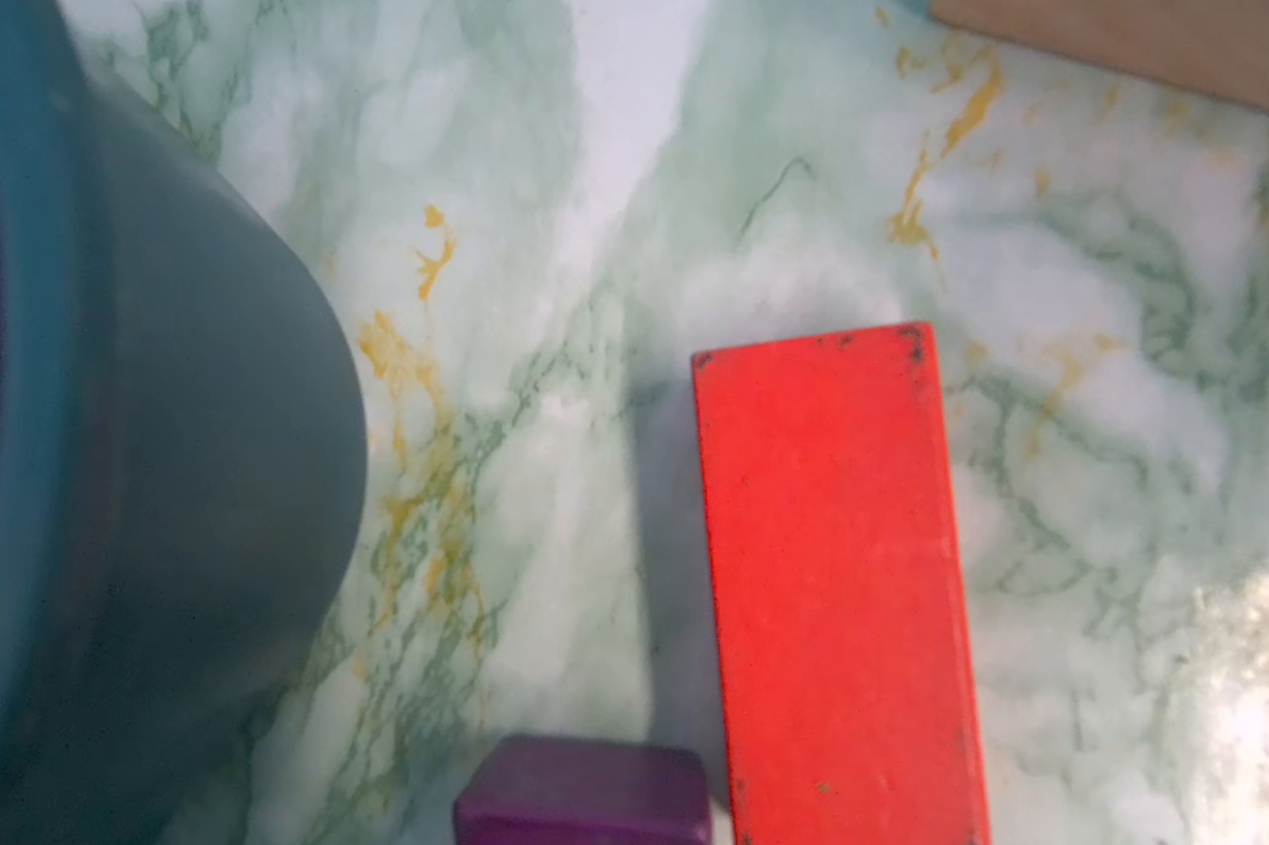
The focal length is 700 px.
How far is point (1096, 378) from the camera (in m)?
0.092
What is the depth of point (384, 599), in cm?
10.8
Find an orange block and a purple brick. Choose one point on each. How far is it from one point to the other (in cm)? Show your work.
Orange block: pixel (852, 722), depth: about 8.2 cm
Purple brick: pixel (583, 821), depth: about 7.9 cm
Gap in the image plane: about 3.3 cm
Depth gap = 8.2 - 7.9 = 0.3 cm
Straight-line distance = sqrt(gap in the image plane^2 + depth gap^2) = sqrt(3.3^2 + 0.3^2) = 3.3 cm
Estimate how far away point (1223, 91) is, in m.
0.090
